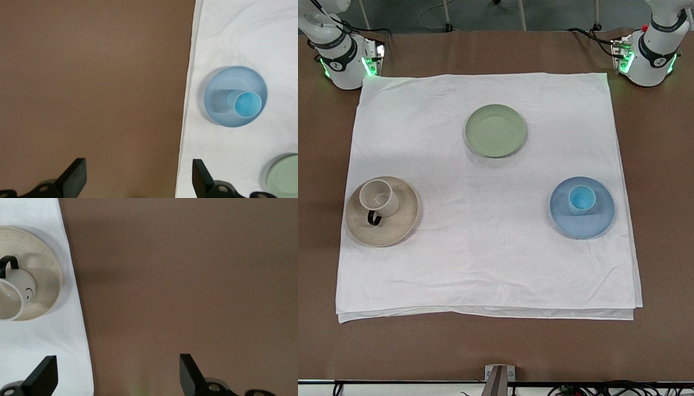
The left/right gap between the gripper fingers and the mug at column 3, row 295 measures 11.6 in left.
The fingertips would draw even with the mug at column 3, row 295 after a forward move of 13.0 in.
